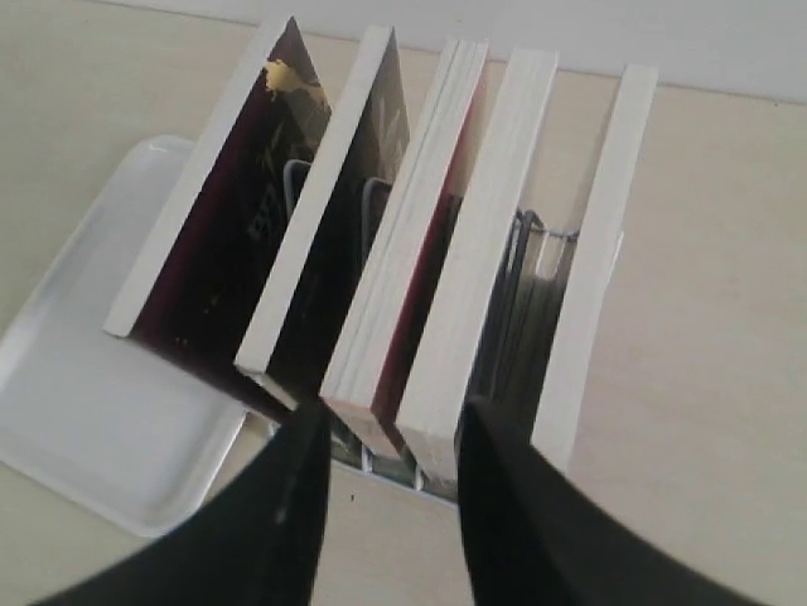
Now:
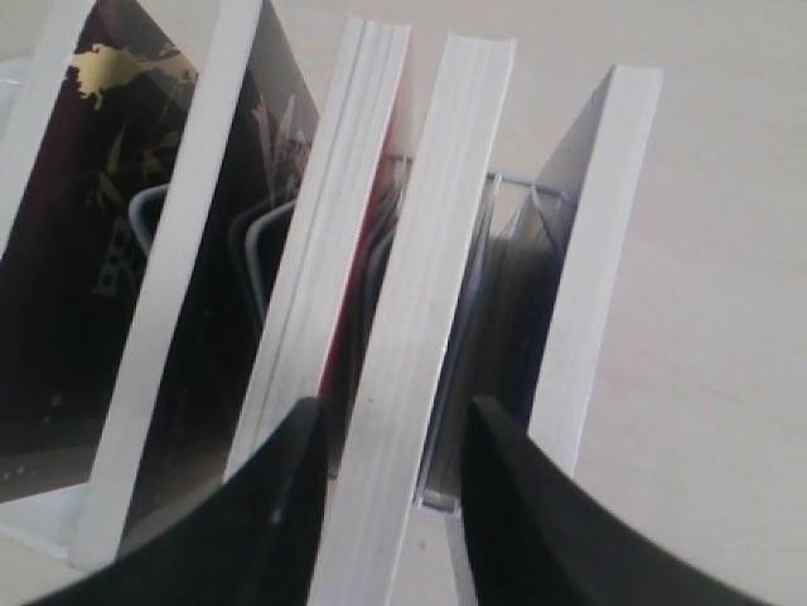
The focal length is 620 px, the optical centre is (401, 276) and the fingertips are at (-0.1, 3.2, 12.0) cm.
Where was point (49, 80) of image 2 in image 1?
[250, 73]
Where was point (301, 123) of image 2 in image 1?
[401, 133]
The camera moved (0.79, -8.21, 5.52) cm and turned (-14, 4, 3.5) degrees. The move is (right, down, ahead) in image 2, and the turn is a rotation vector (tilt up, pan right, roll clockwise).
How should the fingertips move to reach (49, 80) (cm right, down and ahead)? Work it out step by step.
Match in image 1: (250, 73)
Lens distortion: small
Without the rotation = (250, 73) rotated by (14, -4, -3.5) degrees = (162, -107)
Shift in y = -107 − 80 = -187 px
Pixels from centre = -107 − 276 = -383 px
Depth = (focal length × move down − pixels from centre × move ahead) ÷ shift = (620 × (-8.21) − (-383) × 5.52) ÷ (-187) = (-5090.2 − (-2114.16)) ÷ (-187) = -2976.04 ÷ (-187) = 15.9 cm
Right of the camera = (x − centre x) × depth ÷ focal length = (49 − 401) × 15.9 ÷ 620 = -9.0 cm
Down from the camera = (y − centre y) × depth ÷ focal length = (80 − 276) × 15.9 ÷ 620 = -5.0 cm
From the fingertips = (right, down, depth) − fingertips = (-9.0, -5.0, 15.9) − (-0.1, 3.2, 12.0) = (-8.9, -8.2, 3.9) cm
If I closed now, would that point be between the fingertips? no
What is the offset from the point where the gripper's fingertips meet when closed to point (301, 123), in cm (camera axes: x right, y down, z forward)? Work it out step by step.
Match in image 1: (401, 133)
Lens distortion: small
Without the rotation = (401, 133) rotated by (14, -4, -3.5) degrees = (341, -39)
Shift in y = -39 − 123 = -162 px
Pixels from centre = -39 − 276 = -315 px
Depth = (focal length × move down − pixels from centre × move ahead) ÷ shift = (620 × (-8.21) − (-315) × 5.52) ÷ (-162) = (-5090.2 − (-1738.8)) ÷ (-162) = -3351.4 ÷ (-162) = 20.7 cm
Right of the camera = (x − centre x) × depth ÷ focal length = (301 − 401) × 20.7 ÷ 620 = -3.3 cm
Down from the camera = (y − centre y) × depth ÷ focal length = (123 − 276) × 20.7 ÷ 620 = -5.1 cm
From the fingertips = (right, down, depth) − fingertips = (-3.3, -5.1, 20.7) − (-0.1, 3.2, 12.0) = (-3.2, -8.3, 8.7) cm
If I closed now, would that point be between the fingertips? no
